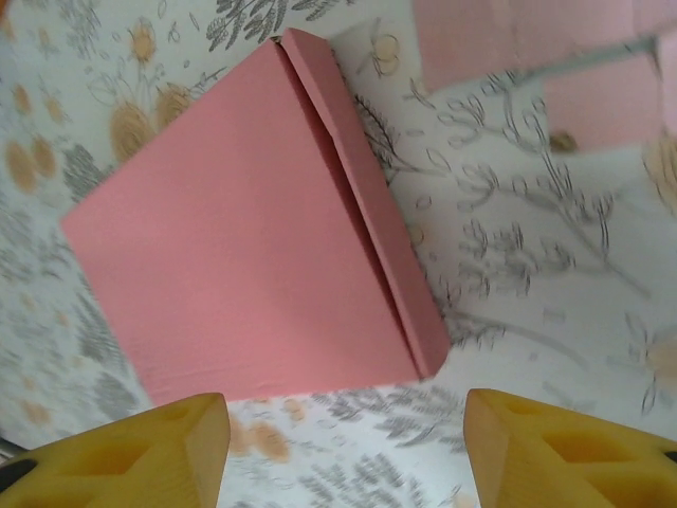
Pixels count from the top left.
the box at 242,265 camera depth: 0.176m
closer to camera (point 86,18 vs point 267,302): point 267,302
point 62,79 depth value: 0.250m
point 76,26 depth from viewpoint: 0.229m
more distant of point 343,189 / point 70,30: point 70,30
